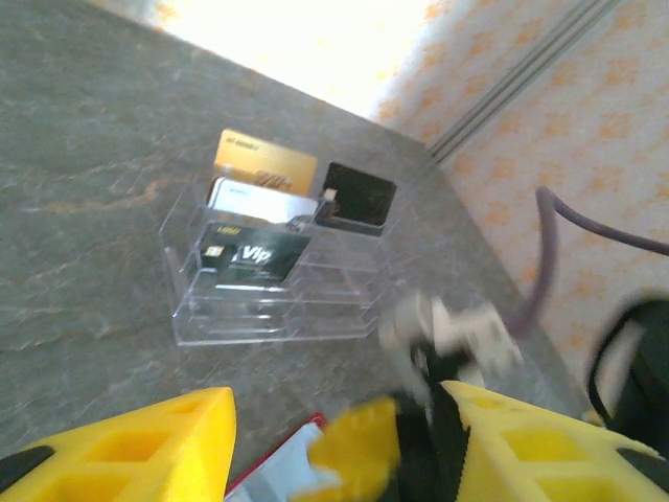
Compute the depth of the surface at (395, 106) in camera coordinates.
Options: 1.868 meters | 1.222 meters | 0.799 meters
0.799 meters
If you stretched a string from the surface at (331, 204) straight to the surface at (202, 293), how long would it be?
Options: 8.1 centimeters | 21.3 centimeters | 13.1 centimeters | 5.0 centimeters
13.1 centimeters
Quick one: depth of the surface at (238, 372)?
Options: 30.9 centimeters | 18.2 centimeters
30.9 centimeters
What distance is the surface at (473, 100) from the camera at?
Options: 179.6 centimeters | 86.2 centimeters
86.2 centimeters
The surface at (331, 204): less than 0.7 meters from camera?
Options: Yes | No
Yes
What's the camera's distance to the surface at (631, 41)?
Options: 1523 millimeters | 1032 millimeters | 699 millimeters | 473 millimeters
699 millimeters
